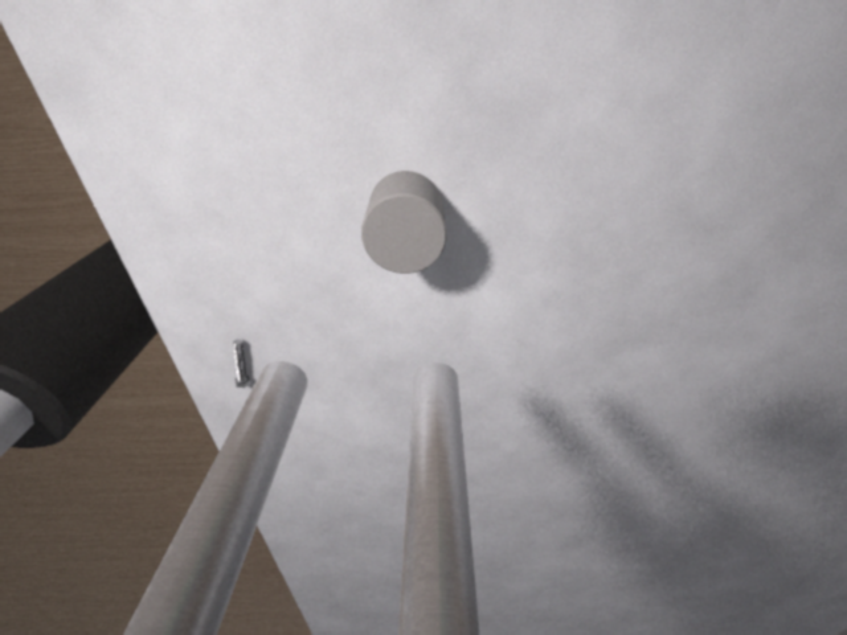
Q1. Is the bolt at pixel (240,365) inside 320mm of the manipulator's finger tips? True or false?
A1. True

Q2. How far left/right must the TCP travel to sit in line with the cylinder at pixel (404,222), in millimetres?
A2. 6 right

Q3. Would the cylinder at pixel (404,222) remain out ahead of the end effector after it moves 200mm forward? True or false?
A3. False

